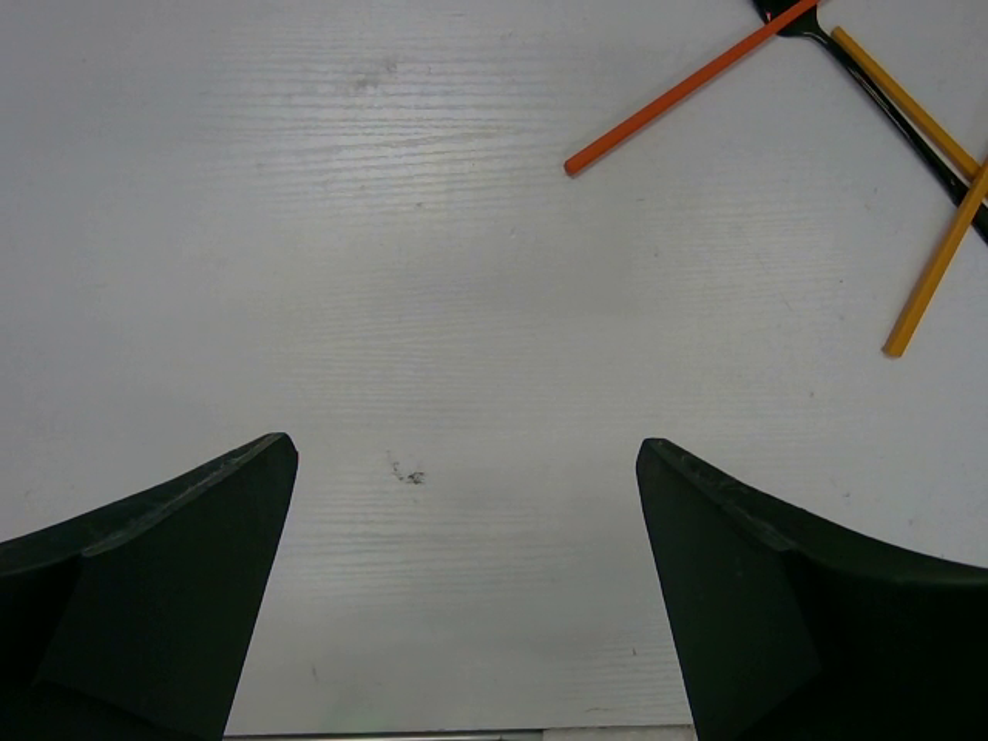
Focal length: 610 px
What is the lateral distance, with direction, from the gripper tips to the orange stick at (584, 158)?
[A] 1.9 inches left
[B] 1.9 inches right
[B] 1.9 inches right
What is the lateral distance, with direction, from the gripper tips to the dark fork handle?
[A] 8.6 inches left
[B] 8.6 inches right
[B] 8.6 inches right
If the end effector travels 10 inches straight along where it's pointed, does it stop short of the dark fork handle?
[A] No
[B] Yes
[A] No
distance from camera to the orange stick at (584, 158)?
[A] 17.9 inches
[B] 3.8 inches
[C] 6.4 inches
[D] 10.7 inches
[D] 10.7 inches
